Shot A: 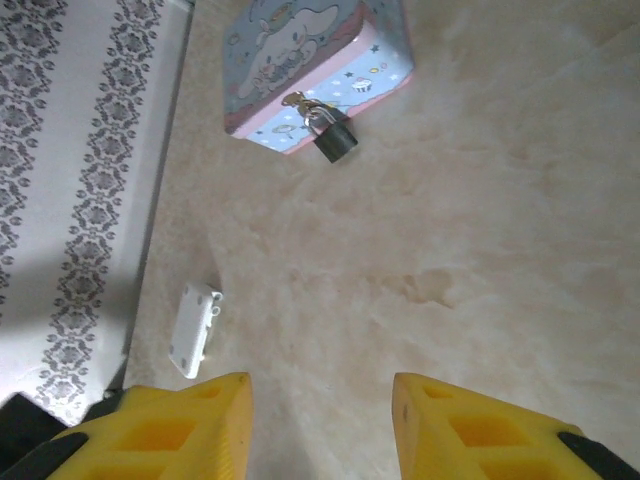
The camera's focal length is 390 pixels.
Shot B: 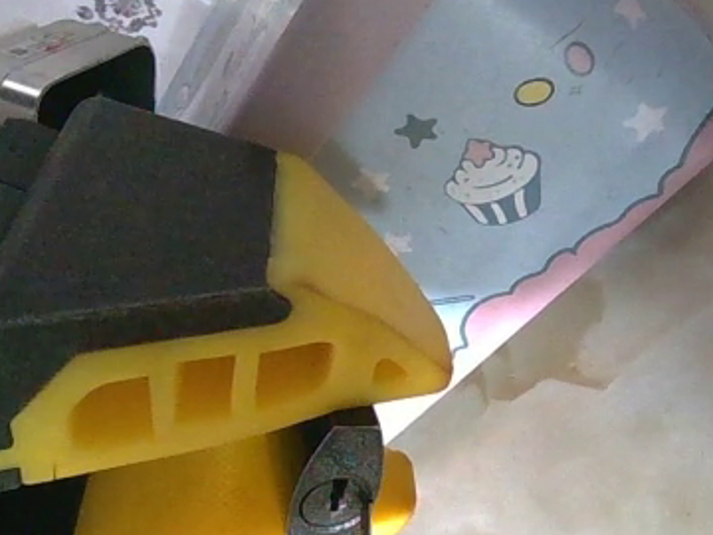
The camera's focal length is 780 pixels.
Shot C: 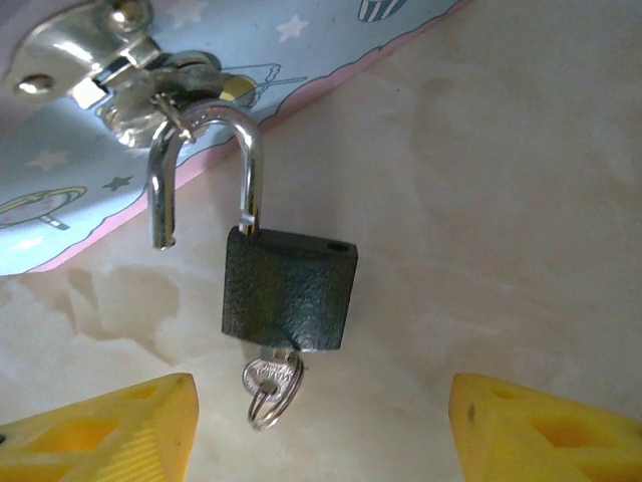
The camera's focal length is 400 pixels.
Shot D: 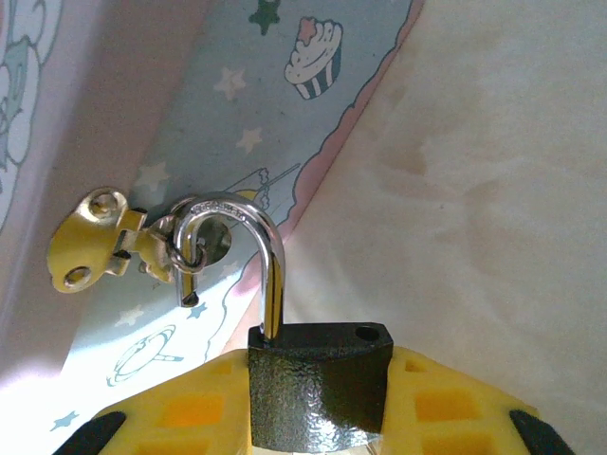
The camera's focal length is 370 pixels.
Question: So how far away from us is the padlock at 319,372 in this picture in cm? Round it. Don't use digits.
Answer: Eight centimetres

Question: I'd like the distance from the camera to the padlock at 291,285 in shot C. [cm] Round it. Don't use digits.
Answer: Nine centimetres

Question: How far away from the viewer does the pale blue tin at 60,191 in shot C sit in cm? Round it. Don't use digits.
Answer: Nine centimetres

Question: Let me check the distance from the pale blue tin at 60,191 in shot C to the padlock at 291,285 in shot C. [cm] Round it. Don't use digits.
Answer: Five centimetres

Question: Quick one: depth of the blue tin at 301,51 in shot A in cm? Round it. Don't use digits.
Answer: Thirty-two centimetres

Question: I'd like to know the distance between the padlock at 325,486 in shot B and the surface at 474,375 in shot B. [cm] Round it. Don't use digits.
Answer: Eight centimetres

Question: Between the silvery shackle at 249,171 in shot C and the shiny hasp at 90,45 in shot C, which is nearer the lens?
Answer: The shiny hasp

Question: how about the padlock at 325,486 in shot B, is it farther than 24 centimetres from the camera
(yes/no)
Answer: No

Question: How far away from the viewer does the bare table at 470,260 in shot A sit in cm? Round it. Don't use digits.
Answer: Twenty-seven centimetres

